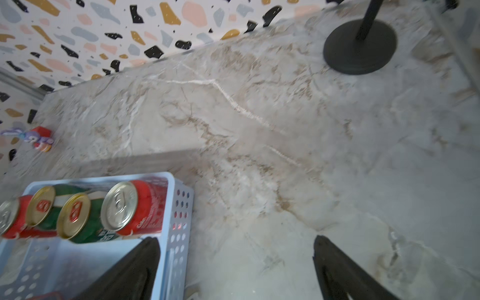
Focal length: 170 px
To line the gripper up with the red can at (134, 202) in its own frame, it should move 12.2 cm to the left and 5.4 cm down.
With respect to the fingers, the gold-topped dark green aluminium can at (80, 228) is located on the left.
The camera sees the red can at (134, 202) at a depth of 19.9 cm.
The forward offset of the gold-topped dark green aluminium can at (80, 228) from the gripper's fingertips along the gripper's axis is 8.3 cm.
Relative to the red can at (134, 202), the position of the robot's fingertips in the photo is lower.
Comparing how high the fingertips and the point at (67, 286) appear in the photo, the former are higher.
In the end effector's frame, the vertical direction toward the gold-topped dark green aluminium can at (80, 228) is down.
